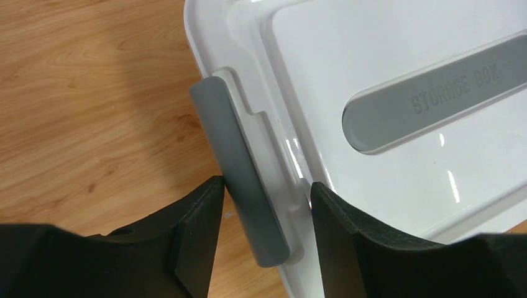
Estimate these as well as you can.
[request] What distance along the pointing axis separates the jaws from the grey latch at (x=209, y=91)? Use a full sentence.
[reply] For the fingertips to be even with the grey latch at (x=209, y=91), the arm must advance 2.9 cm.
[request] Give me the side offset to the grey latch at (x=209, y=91), measured from the fingertips. Use a full sentence.
[reply] To line the gripper up with the grey latch at (x=209, y=91), it needs to move 3.0 cm left.
